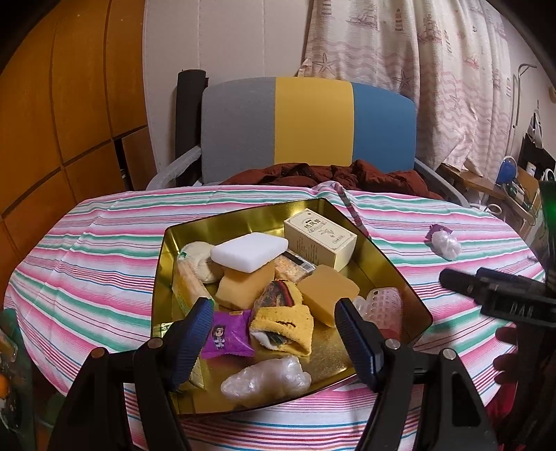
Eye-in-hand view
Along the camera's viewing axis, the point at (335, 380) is 17.5 centimetres out.
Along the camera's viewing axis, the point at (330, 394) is 16.7 centimetres out.
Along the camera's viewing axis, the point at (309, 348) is 18.6 centimetres out.
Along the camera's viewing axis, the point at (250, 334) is 21.2 centimetres out.
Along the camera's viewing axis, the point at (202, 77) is 89.1 centimetres out.
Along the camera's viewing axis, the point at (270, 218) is 36.3 centimetres out.
